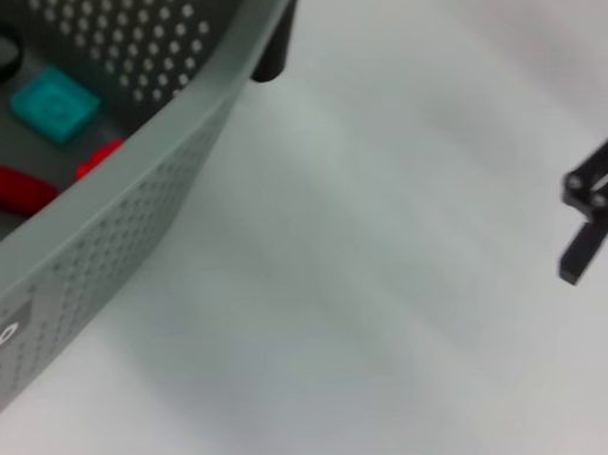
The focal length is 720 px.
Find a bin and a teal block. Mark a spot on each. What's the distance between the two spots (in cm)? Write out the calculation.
Bin: pixel (161, 212), depth: about 28.8 cm
Teal block: pixel (56, 105), depth: about 35.7 cm
Gap across the image: about 8.2 cm
Depth gap = 35.7 - 28.8 = 6.9 cm
Total distance = sqrt(gap across the image^2 + depth gap^2) = sqrt(8.2^2 + 6.9^2) = 10.7 cm
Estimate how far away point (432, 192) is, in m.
0.432
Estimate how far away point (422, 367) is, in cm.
37.1
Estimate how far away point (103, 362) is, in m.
0.318
